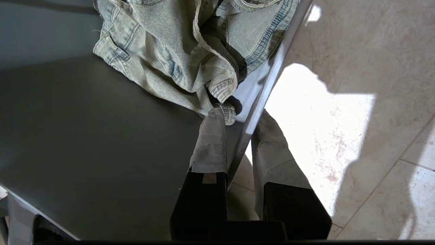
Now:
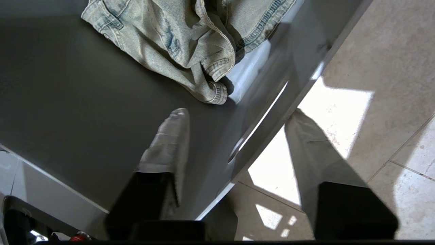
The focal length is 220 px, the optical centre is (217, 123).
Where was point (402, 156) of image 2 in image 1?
[413, 153]
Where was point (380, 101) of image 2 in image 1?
[382, 101]
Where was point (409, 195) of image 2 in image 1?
[425, 193]
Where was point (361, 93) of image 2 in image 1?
[362, 95]
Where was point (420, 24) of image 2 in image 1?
[410, 25]
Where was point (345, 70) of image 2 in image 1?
[343, 74]
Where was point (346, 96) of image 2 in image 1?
[348, 98]
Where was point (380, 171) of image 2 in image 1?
[391, 170]
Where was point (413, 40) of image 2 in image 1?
[406, 40]
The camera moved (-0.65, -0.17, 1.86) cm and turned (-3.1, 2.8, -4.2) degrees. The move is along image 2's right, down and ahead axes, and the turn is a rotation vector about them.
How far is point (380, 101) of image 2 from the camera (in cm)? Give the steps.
Match in image 1: (382, 101)
Lens distortion: small
Corrected for the turn = (382, 101) rotated by (3.1, -2.8, 4.2) degrees = (368, 101)
Shift in x = 368 - 380 = -12 px
Pixels from centre = 368 - 217 = 151 px
Depth = (focal length * move right - pixels from centre * move ahead) / shift = (220 * (-0.65) - 151 * 1.86) / (-12) = (-143 - 280.86) / (-12) = -423.86 / (-12) = 35.3 cm
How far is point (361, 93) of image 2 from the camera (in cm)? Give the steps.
Match in image 1: (362, 95)
Lens distortion: small
Corrected for the turn = (362, 95) rotated by (3.1, -2.8, 4.2) degrees = (350, 94)
Shift in x = 350 - 361 = -11 px
Pixels from centre = 350 - 217 = 133 px
Depth = (focal length * move right - pixels from centre * move ahead) / shift = (220 * (-0.65) - 133 * 1.86) / (-11) = (-143 - 247.38) / (-11) = -390.38 / (-11) = 35.5 cm
